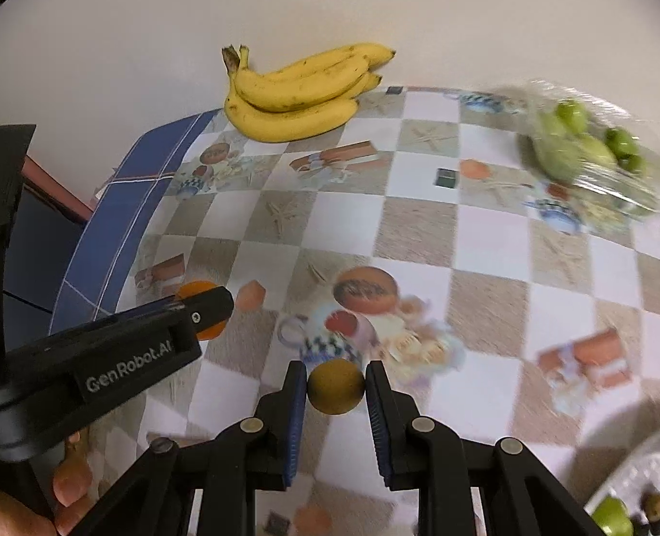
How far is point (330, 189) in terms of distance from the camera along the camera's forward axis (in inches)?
11.26

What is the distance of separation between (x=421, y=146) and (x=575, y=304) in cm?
21.4

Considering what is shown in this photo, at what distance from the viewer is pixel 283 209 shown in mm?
292

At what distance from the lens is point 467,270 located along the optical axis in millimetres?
217

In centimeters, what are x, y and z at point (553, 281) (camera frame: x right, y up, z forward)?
(18.2, -0.6, 19.1)

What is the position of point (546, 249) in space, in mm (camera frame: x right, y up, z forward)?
(183, 20, 202)

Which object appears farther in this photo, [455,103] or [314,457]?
[455,103]

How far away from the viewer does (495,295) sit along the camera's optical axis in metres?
0.202

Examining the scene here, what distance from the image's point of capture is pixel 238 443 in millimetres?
67

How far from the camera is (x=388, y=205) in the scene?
260mm

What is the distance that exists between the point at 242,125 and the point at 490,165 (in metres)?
0.291

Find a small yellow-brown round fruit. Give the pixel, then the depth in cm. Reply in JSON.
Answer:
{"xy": [335, 386], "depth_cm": 11.6}

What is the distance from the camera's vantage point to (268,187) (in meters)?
0.312

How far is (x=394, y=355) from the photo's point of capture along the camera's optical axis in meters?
0.208

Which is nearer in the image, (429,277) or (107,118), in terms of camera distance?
(429,277)

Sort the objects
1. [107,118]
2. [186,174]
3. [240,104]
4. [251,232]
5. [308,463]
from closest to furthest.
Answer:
[308,463]
[251,232]
[240,104]
[186,174]
[107,118]

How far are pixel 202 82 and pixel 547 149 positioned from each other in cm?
50.4

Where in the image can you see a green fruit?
(616, 522)

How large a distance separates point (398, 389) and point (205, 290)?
149 mm
